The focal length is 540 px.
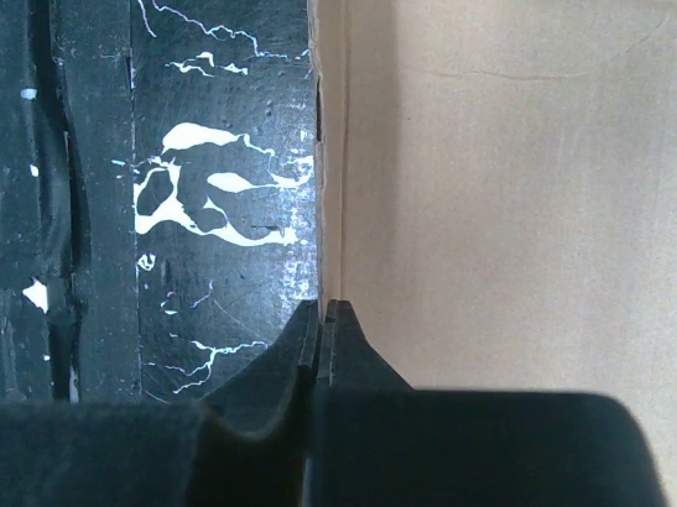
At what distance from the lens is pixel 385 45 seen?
164 millimetres

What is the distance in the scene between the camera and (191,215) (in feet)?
0.614

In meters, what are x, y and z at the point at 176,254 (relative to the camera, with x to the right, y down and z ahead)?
(-0.057, 0.000, 0.191)

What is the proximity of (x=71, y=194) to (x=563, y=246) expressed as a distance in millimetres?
172

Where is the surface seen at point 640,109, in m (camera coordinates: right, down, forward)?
(0.090, -0.043, 0.155)

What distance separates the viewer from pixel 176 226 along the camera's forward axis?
0.620ft

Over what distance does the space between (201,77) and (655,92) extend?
14.1 centimetres

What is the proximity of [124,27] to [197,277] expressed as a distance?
0.088m

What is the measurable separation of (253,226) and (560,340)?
10.8cm

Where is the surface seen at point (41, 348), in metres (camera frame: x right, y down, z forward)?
(-0.115, 0.037, 0.210)

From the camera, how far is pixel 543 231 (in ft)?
0.545

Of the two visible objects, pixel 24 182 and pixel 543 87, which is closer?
pixel 543 87

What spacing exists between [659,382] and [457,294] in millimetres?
71

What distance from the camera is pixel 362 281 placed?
0.179 m

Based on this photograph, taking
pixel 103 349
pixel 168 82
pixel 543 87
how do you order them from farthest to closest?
pixel 103 349 → pixel 168 82 → pixel 543 87

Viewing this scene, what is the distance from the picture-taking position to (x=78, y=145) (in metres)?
0.192

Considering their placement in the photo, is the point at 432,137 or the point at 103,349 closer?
the point at 432,137

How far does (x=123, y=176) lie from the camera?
191 mm

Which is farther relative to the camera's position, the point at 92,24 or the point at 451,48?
the point at 92,24

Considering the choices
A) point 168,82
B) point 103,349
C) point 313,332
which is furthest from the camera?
point 103,349

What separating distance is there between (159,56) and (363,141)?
7.4 centimetres

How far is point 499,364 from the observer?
177mm

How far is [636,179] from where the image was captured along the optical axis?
0.522 ft
